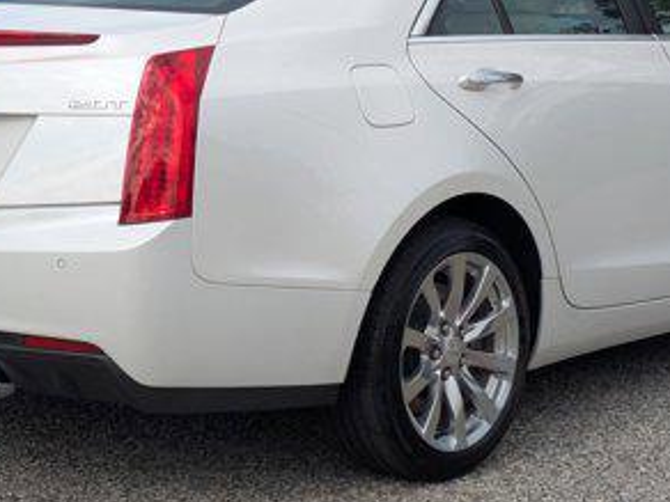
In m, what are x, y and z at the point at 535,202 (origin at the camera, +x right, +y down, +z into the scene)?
(0.56, -0.13, 4.96)

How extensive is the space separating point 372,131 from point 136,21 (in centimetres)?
65

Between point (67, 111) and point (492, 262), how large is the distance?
1.28 m

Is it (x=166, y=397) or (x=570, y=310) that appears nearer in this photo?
(x=166, y=397)

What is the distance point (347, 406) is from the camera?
461 cm

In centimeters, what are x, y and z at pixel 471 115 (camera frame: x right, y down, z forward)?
(37, -36, 478)

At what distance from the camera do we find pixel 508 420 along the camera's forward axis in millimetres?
4953

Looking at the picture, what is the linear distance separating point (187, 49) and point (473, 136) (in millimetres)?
901

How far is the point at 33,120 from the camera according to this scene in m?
4.24

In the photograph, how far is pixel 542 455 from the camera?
5075 mm

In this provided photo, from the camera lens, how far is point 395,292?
454 centimetres

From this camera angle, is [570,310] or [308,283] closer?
[308,283]

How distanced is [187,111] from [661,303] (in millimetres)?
1957

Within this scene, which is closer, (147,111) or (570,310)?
(147,111)

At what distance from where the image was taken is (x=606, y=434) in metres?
5.28

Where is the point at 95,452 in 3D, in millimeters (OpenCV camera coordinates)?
(-671, 564, 5059)

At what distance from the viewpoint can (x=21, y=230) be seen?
422 cm

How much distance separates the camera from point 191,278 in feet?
13.8

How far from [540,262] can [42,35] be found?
157 cm

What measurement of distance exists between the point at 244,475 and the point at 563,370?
5.10ft

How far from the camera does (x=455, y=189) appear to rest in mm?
4665
